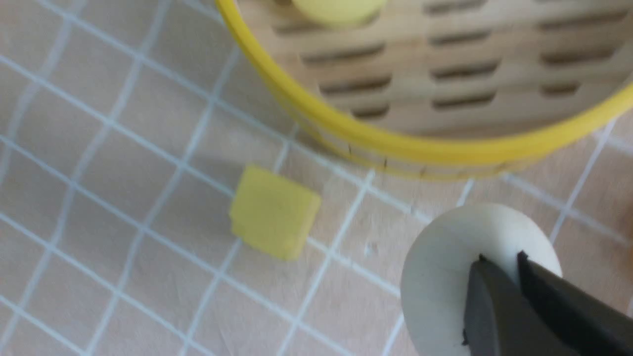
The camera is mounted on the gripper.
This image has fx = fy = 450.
Q: For this image, determine the depth of the spot at x=593, y=123. Use centimeters.
A: 17.7 cm
Q: From the camera's point of view, is the spot at x=178, y=84 or the spot at x=543, y=171 farther away?
A: the spot at x=178, y=84
Q: How far off is the spot at x=243, y=93 from whoever took this picture? Use centimeters.
A: 27.0 cm
Q: Checking: how far is the spot at x=324, y=327 from my camera right now? Use centimeters.
A: 25.3 cm
Q: Looking at this photo, what's the depth of the spot at x=232, y=246? Use centimeters.
A: 26.4 cm
Q: what is distance of the spot at x=177, y=289 to the camera
Use centimeters.
A: 26.9 cm
